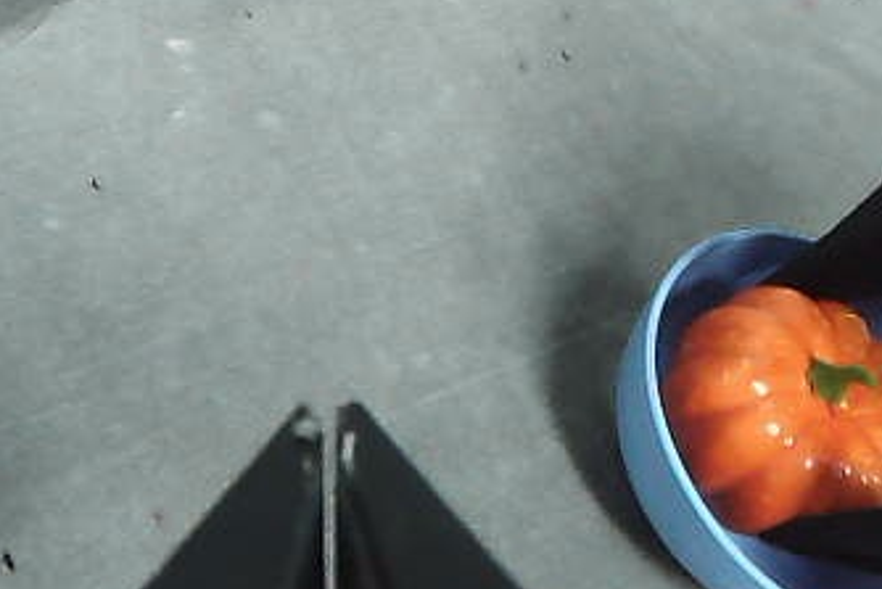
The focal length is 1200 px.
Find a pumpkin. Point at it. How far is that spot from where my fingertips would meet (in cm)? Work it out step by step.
Where the fingertips would meet: pixel (341, 442), depth ≈ 12.3 cm
Pumpkin: pixel (796, 415), depth ≈ 37.5 cm
Forward = object depth − fingertip depth = 37.5 − 12.3 = 25.2 cm
Right of the fingertips ≈ 14.4 cm
Down from the fingertips ≈ 5.2 cm
Distance = √(forward² + right² + down²) = √(25.2² + 14.4² + 5.2²) = 29.5 cm
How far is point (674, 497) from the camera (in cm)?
36.1
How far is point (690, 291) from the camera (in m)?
0.413
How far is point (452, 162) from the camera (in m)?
0.456
